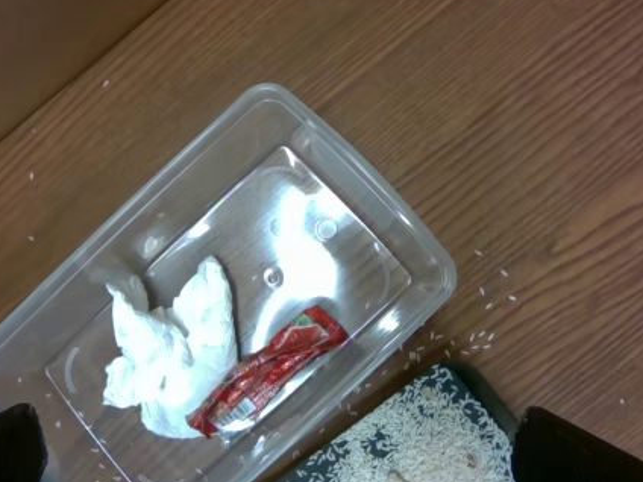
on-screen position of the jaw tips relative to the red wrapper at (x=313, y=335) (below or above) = Below
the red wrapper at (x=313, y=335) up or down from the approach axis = Down
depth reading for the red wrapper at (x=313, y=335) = 387 mm
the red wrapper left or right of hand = Right
